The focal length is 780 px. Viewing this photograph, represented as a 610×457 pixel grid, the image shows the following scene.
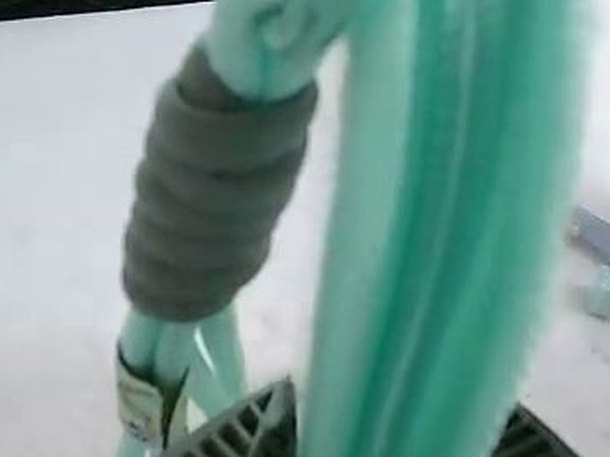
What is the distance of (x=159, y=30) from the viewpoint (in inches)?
16.90

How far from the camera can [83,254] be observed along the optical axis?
31.4 cm

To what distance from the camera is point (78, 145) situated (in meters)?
0.361

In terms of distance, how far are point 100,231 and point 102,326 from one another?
5.0 cm

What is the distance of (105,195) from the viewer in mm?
337

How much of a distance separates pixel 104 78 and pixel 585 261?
0.818 feet

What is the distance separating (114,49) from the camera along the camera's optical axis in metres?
0.417

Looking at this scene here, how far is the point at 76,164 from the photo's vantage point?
35.2 cm

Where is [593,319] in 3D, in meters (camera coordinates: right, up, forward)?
(0.121, -0.038, 0.321)

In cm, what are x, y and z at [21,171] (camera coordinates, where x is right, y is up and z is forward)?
(-12.4, 2.5, 34.9)

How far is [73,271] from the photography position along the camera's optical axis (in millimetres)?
307

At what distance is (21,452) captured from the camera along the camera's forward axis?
25.2 cm

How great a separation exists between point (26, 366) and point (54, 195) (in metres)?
0.088

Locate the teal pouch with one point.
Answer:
(454, 140)

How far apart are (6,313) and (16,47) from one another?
179mm
